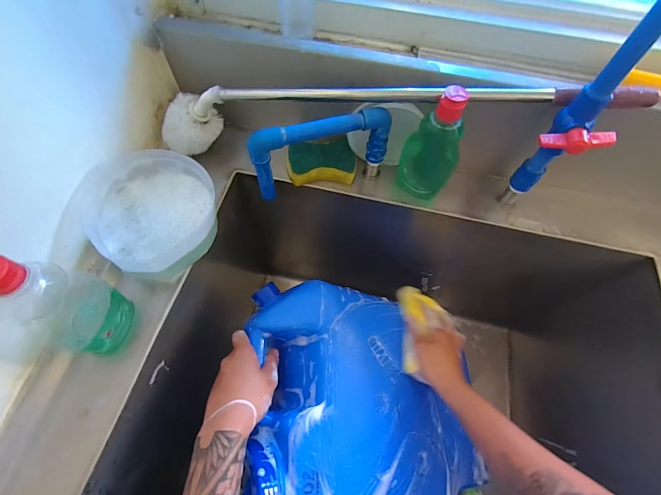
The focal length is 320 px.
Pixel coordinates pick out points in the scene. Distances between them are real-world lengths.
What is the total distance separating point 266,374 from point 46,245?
0.901ft

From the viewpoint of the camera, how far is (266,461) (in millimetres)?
349

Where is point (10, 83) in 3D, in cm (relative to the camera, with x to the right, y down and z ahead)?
(-28.8, -14.7, 28.4)

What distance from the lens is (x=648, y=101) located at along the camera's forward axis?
0.34m

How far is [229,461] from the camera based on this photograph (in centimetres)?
30.8

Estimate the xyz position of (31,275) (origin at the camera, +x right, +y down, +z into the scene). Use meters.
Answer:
(-0.244, 0.023, 0.260)

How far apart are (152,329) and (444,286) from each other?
2.211 ft

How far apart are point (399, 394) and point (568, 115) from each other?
1.300 ft

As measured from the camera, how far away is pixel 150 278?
1.321ft

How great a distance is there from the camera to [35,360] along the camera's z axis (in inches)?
13.04

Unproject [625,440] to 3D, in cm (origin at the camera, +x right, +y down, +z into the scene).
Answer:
(38.6, 25.3, 42.9)

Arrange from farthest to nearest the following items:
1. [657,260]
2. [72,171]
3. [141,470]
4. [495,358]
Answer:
[495,358] → [657,260] → [141,470] → [72,171]

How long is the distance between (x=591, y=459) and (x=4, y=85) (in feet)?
2.68

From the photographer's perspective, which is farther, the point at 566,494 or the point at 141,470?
the point at 141,470

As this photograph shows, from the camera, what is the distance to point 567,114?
1.141 ft

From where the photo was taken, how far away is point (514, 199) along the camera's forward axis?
1.513ft

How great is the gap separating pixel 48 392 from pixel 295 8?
519 mm

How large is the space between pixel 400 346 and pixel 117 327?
0.38 meters

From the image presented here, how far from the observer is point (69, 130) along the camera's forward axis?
33.9 cm

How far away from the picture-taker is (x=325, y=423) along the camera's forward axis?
0.38 meters

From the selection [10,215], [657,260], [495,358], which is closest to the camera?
[10,215]

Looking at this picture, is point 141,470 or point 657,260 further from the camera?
point 657,260

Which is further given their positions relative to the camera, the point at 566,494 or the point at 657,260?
the point at 657,260
